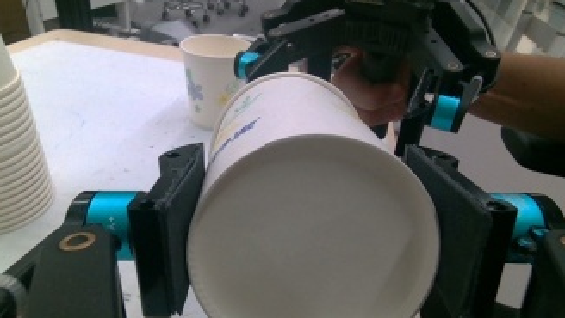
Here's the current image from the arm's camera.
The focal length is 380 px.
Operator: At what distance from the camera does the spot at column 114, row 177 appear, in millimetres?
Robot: I'd estimate 303 mm.
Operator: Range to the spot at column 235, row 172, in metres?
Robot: The camera is 0.072 m from the spot at column 235, row 172.
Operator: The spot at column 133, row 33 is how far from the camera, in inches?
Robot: Approximately 97.5 in.
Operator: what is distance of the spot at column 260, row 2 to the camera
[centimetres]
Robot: Maybe 383.8 cm.
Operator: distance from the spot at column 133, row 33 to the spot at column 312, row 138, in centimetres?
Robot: Roughly 273.5 cm.
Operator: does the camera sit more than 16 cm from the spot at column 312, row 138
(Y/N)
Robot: N
